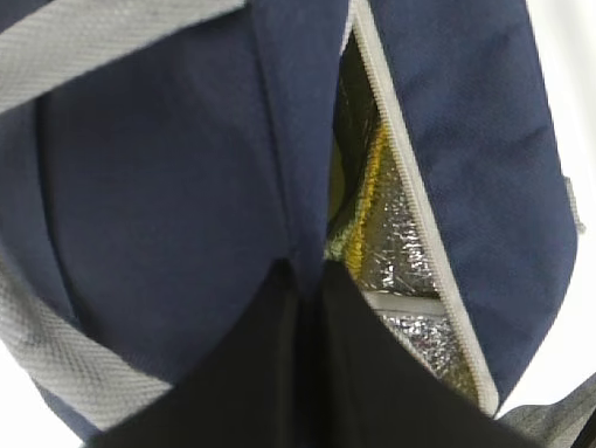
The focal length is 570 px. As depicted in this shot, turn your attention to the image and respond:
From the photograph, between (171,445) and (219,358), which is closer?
(171,445)

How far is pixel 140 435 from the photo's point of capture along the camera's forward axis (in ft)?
0.20

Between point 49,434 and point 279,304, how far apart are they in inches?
10.52

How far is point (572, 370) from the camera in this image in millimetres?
500

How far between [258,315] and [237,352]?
0.040 feet

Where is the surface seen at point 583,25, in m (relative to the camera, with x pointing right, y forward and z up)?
(0.213, 0.422, 0.148)

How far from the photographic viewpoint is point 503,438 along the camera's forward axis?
0.211 ft

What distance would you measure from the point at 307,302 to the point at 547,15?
387 mm

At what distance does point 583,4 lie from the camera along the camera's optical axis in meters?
0.42

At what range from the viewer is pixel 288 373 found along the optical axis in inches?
3.15

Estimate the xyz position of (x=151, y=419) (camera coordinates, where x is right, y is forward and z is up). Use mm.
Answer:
(-16, 66, -22)

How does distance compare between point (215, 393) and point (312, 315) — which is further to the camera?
point (312, 315)

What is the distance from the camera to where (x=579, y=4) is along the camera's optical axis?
16.43 inches

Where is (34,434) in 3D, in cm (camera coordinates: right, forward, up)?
(-13.6, 31.0, -10.8)

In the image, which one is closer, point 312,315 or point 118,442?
point 118,442

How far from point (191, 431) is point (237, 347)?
0.02 metres

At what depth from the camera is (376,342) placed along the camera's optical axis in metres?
0.09

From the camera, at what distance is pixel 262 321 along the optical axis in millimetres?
94

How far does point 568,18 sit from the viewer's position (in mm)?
414

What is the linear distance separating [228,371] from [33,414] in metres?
0.27

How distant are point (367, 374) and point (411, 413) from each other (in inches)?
0.42
